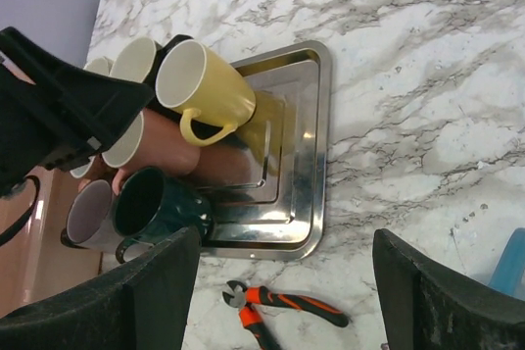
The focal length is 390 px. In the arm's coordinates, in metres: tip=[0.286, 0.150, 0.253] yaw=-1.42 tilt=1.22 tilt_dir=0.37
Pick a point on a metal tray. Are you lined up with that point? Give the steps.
Metal tray: at (266, 192)
Spot straight below the gripper: (433, 274)
Gap right in the image ≈ -0.182 m
Gap up in the image ≈ 0.103 m
Image right, in the arm's axes = (cos(yaw), sin(yaw)) = (cos(-1.42), sin(-1.42)) = (0.150, -0.989)
Image up, in the arm's axes = (-sin(yaw), cos(yaw)) = (0.989, 0.150)
Move = gap right * image right + gap up * image up = -0.182 * (0.150, -0.989) + 0.103 * (0.989, 0.150) = (0.075, 0.195) m
Goal = tip + move = (0.286, 0.150) + (0.075, 0.195) = (0.361, 0.345) m
Distance to move = sqrt(0.075^2 + 0.195^2) = 0.209 m
Lined up (within 0.02 m)? 0.209 >= 0.02, so no
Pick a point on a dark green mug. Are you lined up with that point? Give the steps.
Dark green mug: at (157, 215)
Spot straight below the gripper: (433, 274)
Gap right in the image ≈ -0.264 m
Gap up in the image ≈ 0.069 m
Image right, in the arm's axes = (cos(yaw), sin(yaw)) = (cos(-1.42), sin(-1.42)) = (0.150, -0.989)
Image up, in the arm's axes = (-sin(yaw), cos(yaw)) = (0.989, 0.150)
Move = gap right * image right + gap up * image up = -0.264 * (0.150, -0.989) + 0.069 * (0.989, 0.150) = (0.029, 0.271) m
Goal = tip + move = (0.286, 0.150) + (0.029, 0.271) = (0.315, 0.421) m
Distance to move = sqrt(0.029^2 + 0.271^2) = 0.273 m
Lined up (within 0.02 m)? 0.273 >= 0.02, so no
